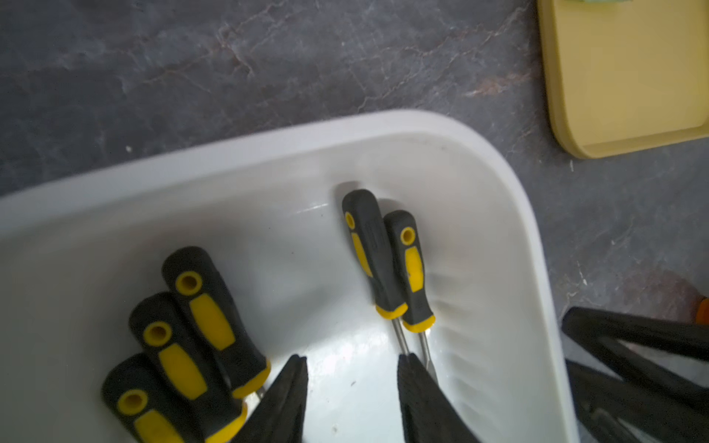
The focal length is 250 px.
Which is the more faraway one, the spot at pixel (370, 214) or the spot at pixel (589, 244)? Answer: the spot at pixel (589, 244)
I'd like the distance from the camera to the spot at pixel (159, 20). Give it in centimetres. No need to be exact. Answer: 10 centimetres
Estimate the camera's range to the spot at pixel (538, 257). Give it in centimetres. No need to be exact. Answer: 8 centimetres
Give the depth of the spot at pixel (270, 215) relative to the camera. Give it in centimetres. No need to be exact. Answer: 11 centimetres
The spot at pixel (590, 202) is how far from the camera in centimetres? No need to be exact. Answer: 20 centimetres
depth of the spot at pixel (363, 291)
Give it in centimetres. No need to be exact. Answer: 13 centimetres
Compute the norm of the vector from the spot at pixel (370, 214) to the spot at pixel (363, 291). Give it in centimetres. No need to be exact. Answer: 4 centimetres
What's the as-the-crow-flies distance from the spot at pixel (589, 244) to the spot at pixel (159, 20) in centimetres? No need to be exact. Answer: 31 centimetres
